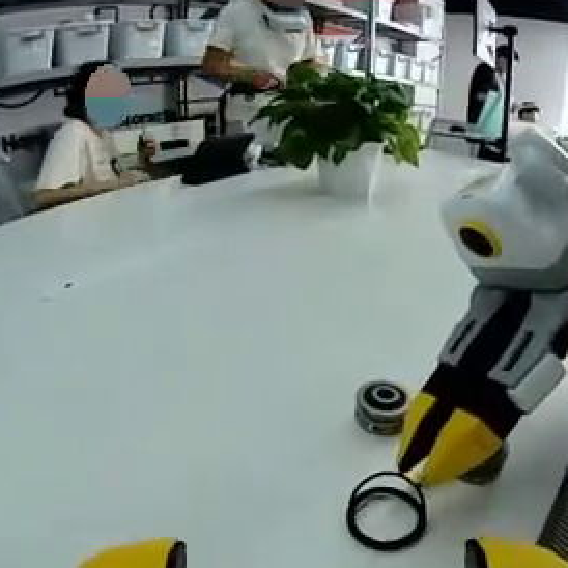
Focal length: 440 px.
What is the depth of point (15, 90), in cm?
147.7
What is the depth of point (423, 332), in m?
0.438
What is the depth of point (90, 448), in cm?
27.6
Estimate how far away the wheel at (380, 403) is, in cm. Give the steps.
True span ~ 4.2 cm
Edges: (374, 434), (385, 379)
Apparent span = sqrt((385 - 374)**2 + (434 - 379)**2) = 56 px
Distance = focal length * true span / apparent span = 440 * 4.2 / 56 = 33.0 cm
